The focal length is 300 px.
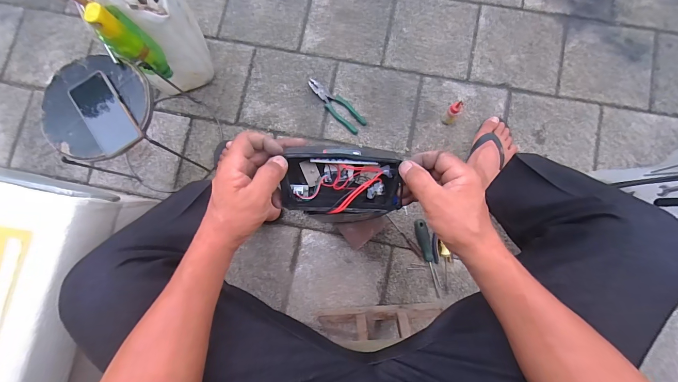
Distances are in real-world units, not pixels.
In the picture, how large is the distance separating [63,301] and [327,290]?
1.800 ft

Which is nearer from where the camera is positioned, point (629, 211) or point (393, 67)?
point (629, 211)

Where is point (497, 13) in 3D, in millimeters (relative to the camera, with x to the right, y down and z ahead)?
(457, -512, 859)

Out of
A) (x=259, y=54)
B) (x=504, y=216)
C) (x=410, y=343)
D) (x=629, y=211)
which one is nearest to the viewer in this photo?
(x=629, y=211)

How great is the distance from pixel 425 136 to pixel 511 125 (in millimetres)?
235

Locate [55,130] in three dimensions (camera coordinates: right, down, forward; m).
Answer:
(-0.534, -0.114, 0.563)

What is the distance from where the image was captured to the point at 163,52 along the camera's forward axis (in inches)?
26.30

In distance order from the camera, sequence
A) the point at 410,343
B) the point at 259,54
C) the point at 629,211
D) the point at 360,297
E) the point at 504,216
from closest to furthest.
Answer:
the point at 629,211, the point at 410,343, the point at 504,216, the point at 360,297, the point at 259,54

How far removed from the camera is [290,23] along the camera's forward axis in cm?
87.7

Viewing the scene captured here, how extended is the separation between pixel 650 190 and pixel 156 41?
116.6 centimetres

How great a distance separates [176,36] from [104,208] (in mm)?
419

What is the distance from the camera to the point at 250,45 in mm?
879

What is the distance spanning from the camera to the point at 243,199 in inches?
12.73

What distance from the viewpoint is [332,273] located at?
798mm

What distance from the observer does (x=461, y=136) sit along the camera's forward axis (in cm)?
83.3

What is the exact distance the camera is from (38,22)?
0.90 m

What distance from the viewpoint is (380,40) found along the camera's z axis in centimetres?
86.7

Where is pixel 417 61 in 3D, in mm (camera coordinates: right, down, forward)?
(224, -372, 856)

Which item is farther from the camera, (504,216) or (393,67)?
(393,67)

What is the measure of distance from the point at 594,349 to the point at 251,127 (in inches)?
32.63

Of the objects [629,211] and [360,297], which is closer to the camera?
[629,211]

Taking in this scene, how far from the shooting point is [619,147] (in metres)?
0.79

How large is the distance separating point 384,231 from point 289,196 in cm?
46.6
